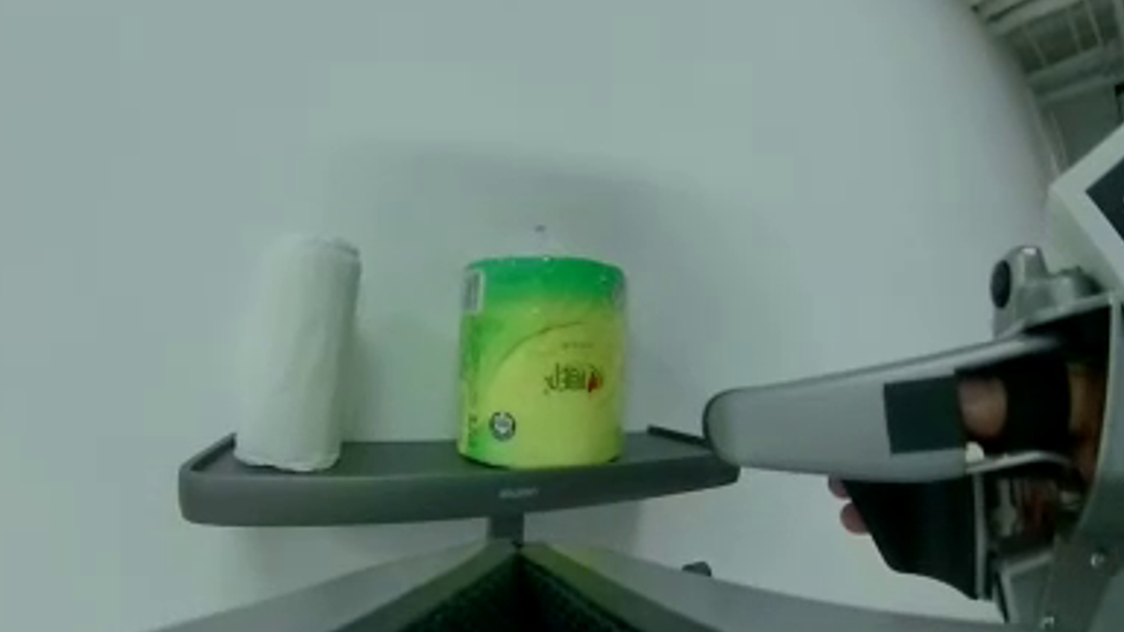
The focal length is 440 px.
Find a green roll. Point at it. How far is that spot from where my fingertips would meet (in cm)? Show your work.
Where the fingertips would meet: pixel (546, 541), depth ≈ 11.0 cm
Green roll: pixel (540, 323), depth ≈ 20.6 cm
Ahead = object depth - fingertip depth = 20.6 - 11.0 = 9.6 cm
Right of the fingertips ≈ 0.3 cm
Down from the fingertips ≈ -6.1 cm
Straight-line distance = √(ahead² + right² + down²) = √(9.6² + 0.3² + (-6.1)²) = 11.4 cm
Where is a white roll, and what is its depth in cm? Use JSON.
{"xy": [300, 320], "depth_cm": 18.7}
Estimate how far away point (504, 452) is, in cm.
20.5
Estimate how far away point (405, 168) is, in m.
0.275
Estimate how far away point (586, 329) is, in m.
0.210
